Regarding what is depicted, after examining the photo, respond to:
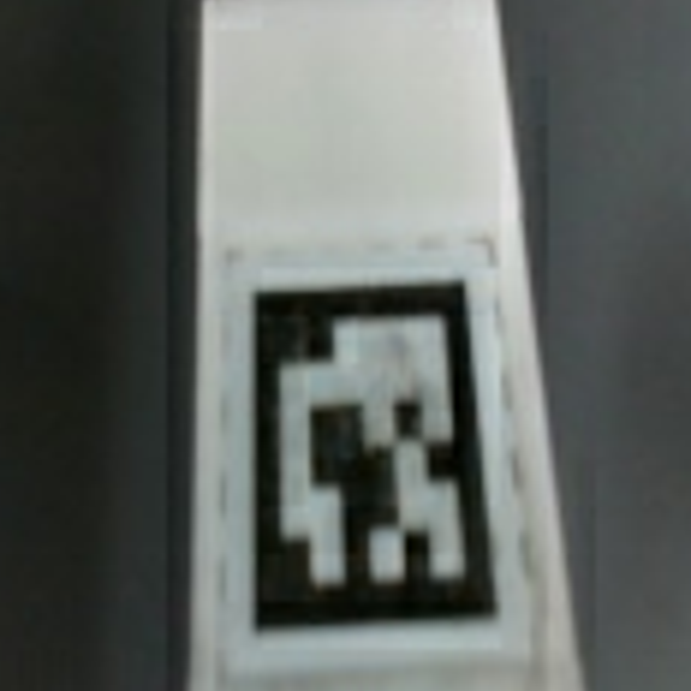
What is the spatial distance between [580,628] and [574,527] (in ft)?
0.04

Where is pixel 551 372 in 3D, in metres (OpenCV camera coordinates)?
(0.040, 0.003, 0.186)

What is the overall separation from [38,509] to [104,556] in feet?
0.04

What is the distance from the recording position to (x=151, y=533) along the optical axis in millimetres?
184

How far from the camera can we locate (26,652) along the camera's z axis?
18.3 centimetres

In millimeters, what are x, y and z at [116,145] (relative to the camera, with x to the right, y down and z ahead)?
(-43, -21, 175)

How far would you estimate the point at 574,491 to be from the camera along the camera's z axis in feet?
0.62

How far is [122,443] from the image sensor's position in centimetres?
18.1

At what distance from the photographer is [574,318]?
0.607ft

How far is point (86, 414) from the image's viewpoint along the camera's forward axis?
0.589 ft

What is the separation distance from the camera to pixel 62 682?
0.18 m

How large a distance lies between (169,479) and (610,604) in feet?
0.30

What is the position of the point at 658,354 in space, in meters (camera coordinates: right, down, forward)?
(0.062, 0.001, 0.188)

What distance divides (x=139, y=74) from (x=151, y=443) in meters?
0.04

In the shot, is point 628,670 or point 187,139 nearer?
point 187,139

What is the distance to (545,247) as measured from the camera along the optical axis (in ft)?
0.60

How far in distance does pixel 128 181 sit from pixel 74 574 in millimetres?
45

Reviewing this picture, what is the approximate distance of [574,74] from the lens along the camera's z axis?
0.586 feet

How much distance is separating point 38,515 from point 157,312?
3.2cm
